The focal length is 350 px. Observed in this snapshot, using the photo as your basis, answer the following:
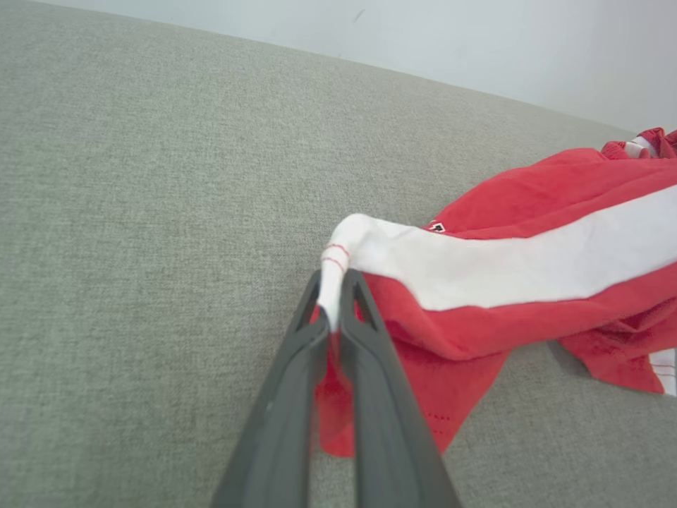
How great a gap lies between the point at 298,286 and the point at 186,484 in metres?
0.073

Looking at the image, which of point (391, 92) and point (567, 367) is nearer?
point (567, 367)

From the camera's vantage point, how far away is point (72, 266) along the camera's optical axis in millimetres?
119

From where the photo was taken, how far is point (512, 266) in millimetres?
146

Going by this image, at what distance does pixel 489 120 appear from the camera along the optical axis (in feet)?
1.034

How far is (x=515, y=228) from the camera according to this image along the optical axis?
0.159 m

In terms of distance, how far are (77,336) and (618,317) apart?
0.206 meters

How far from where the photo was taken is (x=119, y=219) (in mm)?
135

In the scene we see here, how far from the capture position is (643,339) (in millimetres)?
161

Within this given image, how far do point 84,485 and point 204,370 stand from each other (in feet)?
0.139

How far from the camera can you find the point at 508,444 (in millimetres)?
134

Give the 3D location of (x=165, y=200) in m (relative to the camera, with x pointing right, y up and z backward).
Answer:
(-0.075, 0.023, -0.147)

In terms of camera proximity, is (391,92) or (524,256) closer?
(524,256)

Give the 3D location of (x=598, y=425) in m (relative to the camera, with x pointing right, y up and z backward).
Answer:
(0.114, -0.075, -0.152)

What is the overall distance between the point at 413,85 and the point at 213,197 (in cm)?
25.4

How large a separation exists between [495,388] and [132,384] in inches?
5.30

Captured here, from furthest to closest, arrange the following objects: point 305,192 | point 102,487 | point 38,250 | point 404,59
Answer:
1. point 404,59
2. point 305,192
3. point 38,250
4. point 102,487

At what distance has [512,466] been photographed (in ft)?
0.427

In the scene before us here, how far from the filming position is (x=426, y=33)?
0.498 m

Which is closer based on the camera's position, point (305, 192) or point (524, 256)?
point (524, 256)

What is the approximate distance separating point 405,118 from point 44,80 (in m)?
0.226

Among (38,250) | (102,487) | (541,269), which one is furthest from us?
(541,269)

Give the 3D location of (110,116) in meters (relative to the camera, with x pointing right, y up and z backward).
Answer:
(-0.118, 0.071, -0.170)
